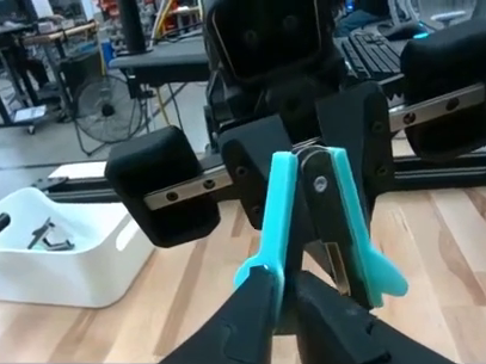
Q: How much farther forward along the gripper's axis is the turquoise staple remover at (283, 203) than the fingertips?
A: Close to 1.2 cm.
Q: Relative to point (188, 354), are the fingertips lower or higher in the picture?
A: The fingertips are higher in the picture.
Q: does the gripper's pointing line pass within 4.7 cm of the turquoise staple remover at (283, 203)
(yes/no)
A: Yes
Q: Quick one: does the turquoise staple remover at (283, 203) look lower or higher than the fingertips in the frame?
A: The turquoise staple remover at (283, 203) is higher in the frame.
